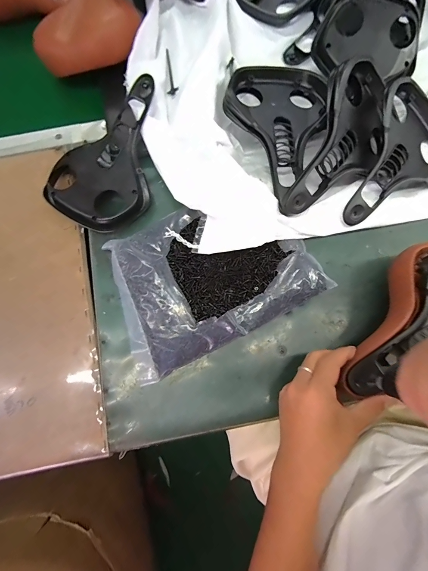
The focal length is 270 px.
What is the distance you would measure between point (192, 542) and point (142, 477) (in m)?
0.25

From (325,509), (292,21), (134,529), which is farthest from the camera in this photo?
(134,529)

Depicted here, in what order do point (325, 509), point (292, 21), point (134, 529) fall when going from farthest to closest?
1. point (134, 529)
2. point (292, 21)
3. point (325, 509)

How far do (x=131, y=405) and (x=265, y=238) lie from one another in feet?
0.96

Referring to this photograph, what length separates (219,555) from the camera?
33.92 inches

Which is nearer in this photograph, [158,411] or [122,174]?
[158,411]

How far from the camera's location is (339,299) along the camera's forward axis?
0.41 m

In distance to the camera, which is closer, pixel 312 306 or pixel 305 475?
pixel 305 475

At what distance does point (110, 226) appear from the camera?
17.15 inches

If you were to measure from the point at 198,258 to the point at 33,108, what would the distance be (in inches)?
18.01

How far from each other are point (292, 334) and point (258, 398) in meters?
0.10

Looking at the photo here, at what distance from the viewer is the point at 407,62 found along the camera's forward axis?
45.0cm

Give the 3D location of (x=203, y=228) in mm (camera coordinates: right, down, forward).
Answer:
(-15, -82, 394)

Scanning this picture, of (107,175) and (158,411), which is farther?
(107,175)

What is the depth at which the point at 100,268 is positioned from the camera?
0.43 m

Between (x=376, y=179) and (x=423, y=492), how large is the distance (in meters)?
0.41

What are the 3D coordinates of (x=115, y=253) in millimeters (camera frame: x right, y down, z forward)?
(-144, -47, 400)

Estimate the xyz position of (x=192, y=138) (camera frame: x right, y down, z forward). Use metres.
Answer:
(-0.033, -0.231, 0.427)

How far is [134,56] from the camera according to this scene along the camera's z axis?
0.46m

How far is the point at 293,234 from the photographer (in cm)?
40.4

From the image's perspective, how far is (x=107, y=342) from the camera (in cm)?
40.3

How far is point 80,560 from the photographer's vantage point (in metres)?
0.48

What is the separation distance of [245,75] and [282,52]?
116 millimetres
